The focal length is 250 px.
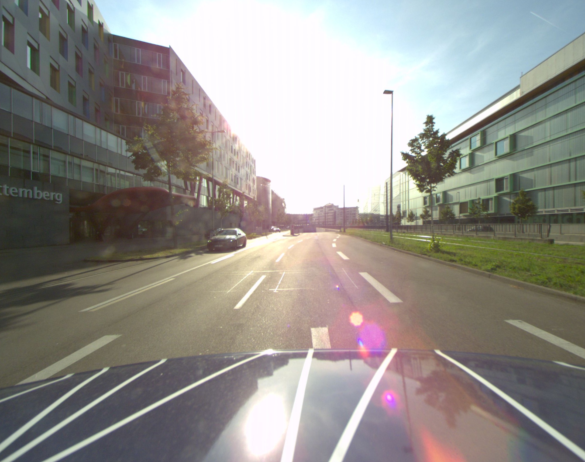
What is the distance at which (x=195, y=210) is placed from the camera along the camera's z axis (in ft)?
148

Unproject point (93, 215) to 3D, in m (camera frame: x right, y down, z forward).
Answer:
(-19.98, -1.65, 26.66)

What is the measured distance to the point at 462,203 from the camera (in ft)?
182

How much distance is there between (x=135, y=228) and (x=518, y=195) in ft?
202

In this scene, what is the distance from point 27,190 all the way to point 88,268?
1354cm

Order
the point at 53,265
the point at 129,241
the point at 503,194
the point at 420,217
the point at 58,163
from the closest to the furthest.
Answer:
1. the point at 53,265
2. the point at 58,163
3. the point at 129,241
4. the point at 503,194
5. the point at 420,217

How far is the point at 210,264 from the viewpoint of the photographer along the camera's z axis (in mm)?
11398

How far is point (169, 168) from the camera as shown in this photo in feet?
56.0

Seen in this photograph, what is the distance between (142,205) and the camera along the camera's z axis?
2967 cm

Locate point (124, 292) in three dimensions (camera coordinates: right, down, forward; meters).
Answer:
(-4.46, 1.66, 7.06)

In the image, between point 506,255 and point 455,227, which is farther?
point 455,227

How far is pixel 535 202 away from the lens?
3743 centimetres

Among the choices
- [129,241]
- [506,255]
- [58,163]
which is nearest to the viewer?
[506,255]

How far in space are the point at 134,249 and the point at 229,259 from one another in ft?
35.3

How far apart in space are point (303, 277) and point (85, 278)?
7571mm

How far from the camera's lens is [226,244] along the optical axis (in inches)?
650

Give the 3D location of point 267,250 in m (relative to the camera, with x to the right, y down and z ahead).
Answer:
(-1.58, 1.30, 16.71)

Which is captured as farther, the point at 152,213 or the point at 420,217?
the point at 420,217

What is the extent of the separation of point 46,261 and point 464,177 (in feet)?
229

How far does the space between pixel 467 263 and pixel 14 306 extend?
12.7 meters

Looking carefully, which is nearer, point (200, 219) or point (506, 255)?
point (506, 255)

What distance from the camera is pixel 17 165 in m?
20.4

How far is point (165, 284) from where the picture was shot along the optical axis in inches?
306
